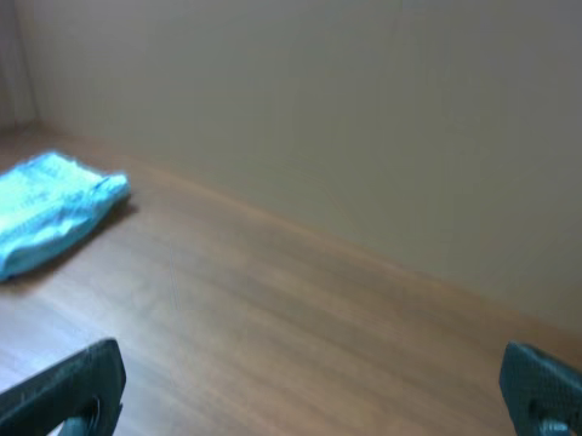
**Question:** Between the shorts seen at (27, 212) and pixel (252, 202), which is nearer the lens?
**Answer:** shorts seen at (27, 212)

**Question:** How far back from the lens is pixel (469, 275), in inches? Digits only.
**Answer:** 25.4

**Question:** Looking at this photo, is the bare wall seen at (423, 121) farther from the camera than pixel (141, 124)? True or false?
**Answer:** False

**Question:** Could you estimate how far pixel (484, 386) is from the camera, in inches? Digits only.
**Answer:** 20.0

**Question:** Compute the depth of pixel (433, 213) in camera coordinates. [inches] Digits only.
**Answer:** 24.7

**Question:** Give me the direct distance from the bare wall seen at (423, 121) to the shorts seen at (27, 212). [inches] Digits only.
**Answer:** 24.0

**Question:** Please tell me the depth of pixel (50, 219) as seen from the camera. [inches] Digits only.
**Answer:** 24.2

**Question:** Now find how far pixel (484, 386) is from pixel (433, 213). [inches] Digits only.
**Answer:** 10.4

